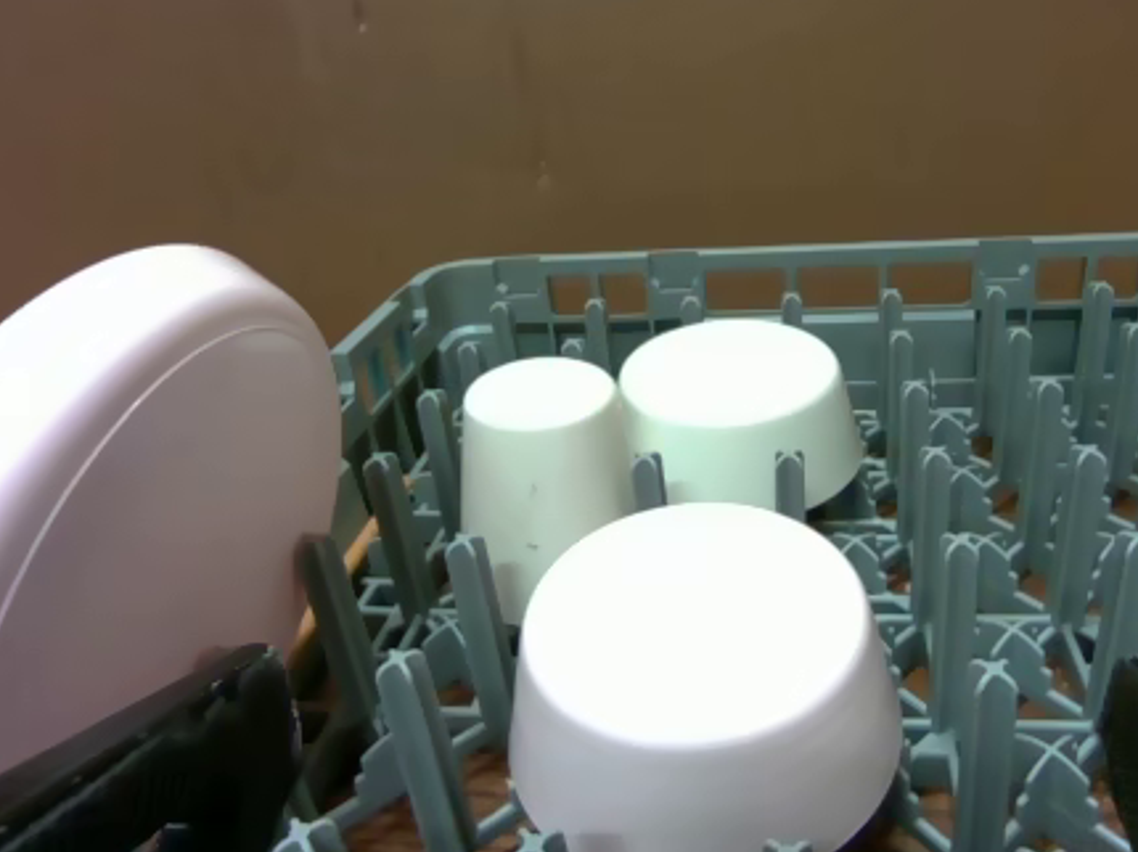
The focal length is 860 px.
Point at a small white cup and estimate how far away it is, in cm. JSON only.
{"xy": [702, 744], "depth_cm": 20.0}
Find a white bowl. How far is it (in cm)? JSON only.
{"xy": [734, 387], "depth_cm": 35.9}
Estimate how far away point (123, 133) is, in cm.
58.6
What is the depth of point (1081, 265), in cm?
48.1
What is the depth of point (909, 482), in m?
0.37
